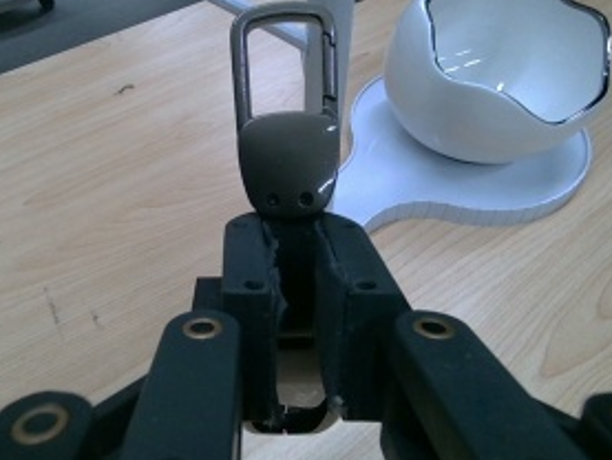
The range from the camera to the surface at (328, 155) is 0.109 m.
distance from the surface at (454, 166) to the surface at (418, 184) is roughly 0.032 m
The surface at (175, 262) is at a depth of 0.301 m.
